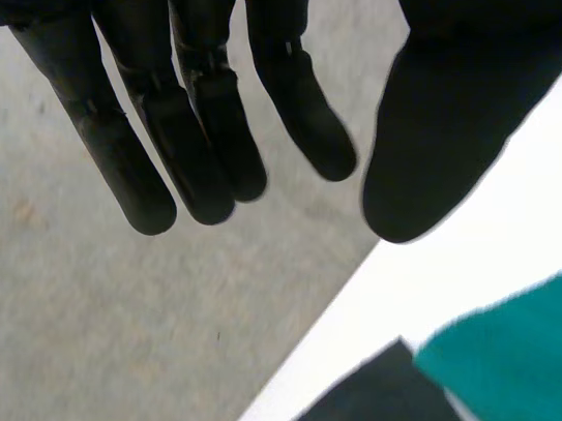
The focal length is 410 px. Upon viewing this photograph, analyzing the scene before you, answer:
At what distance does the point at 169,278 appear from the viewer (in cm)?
55.9

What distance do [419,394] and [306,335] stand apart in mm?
298

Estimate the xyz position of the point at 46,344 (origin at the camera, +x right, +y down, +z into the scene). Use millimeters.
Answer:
(-308, 177, 509)

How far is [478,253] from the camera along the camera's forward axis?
0.404 meters

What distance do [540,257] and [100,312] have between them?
19.81 inches

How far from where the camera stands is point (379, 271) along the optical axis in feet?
1.837

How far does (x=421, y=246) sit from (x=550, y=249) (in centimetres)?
18.8

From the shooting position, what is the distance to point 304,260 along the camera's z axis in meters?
0.616

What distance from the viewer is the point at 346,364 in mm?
444

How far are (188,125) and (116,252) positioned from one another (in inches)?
18.35

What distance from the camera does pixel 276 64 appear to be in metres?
0.146

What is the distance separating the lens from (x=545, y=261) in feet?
1.068

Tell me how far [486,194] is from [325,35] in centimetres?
36.0

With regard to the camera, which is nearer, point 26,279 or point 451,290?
point 451,290

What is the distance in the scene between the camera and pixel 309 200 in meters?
0.628

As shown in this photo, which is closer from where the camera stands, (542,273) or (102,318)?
(542,273)

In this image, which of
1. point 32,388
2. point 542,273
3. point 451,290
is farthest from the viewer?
point 32,388

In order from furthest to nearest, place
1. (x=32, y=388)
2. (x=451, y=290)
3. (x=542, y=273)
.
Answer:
(x=32, y=388) > (x=451, y=290) > (x=542, y=273)

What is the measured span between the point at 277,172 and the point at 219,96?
1.585ft

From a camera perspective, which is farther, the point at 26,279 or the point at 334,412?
the point at 26,279

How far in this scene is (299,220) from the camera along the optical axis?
62.0cm

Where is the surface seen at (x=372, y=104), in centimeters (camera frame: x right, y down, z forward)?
(14.7, -17.1, 67.2)

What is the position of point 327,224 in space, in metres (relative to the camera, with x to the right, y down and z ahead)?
(0.071, 0.023, 0.631)
